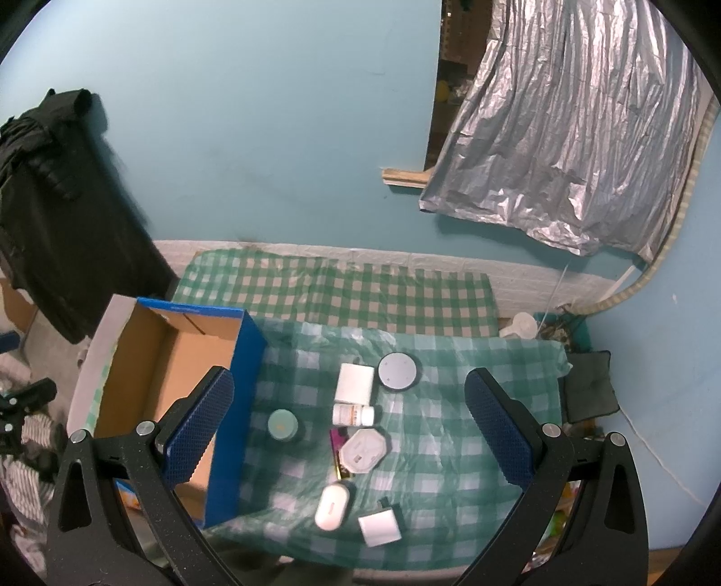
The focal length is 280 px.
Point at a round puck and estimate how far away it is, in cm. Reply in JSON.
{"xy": [398, 371], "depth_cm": 39.4}
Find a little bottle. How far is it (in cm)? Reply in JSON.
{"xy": [354, 415], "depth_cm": 35.7}
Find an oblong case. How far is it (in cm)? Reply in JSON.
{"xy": [332, 506], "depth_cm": 28.6}
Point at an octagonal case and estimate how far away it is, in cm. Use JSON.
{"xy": [364, 450], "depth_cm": 33.2}
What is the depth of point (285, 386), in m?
0.412
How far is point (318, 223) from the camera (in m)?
0.863
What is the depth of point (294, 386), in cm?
41.1
